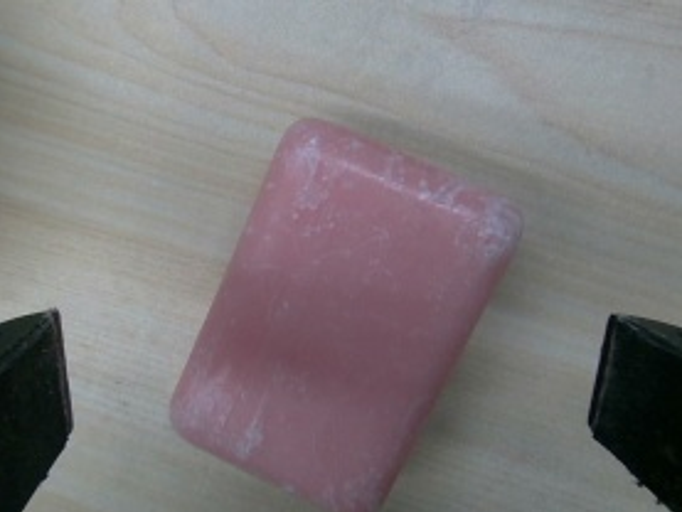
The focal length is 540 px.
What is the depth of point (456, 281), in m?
0.106
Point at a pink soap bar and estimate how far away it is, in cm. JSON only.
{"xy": [377, 247], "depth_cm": 10.7}
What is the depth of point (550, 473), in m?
0.136
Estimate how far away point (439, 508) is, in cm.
14.2
